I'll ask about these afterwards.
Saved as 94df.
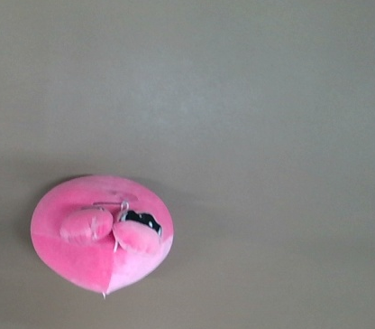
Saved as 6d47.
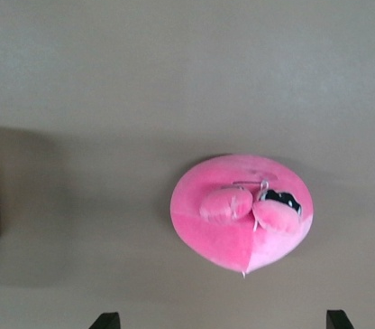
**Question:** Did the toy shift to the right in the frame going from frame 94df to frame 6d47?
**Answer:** yes

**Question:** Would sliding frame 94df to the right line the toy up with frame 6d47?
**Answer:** yes

